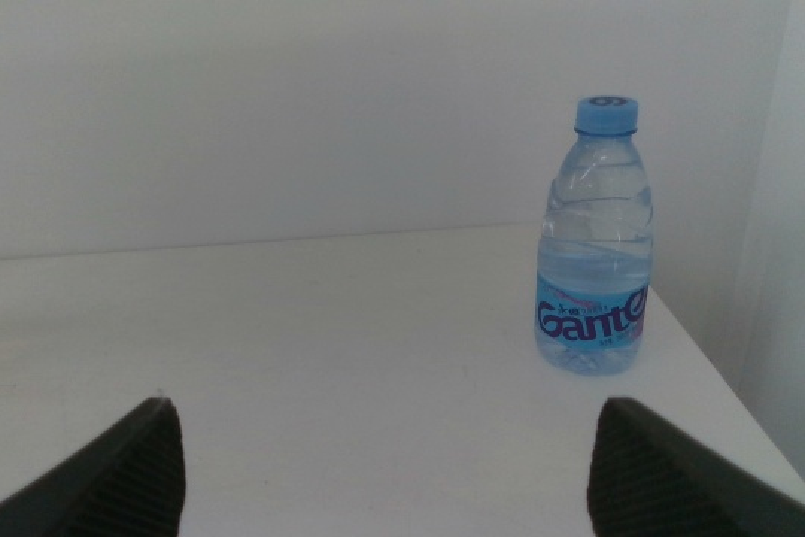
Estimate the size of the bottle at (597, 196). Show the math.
Physical size ≈ 15.9 cm
Opposite edges: (588, 373), (603, 98)
Size in the image = √((603 − 588)² + (373 − 98)²) = 275 px
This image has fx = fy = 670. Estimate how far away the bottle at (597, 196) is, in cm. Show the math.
Distance from the camera = focal length × physical size ÷ size in the image = 670 × 15.9 ÷ 275 = 38.7 cm
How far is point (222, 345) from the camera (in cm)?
47.3
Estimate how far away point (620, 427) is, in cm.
10.6
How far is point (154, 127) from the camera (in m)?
0.575
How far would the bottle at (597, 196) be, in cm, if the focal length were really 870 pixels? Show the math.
Distance from the camera = focal length × physical size ÷ size in the image = 870 × 15.9 ÷ 275 = 50.3 cm
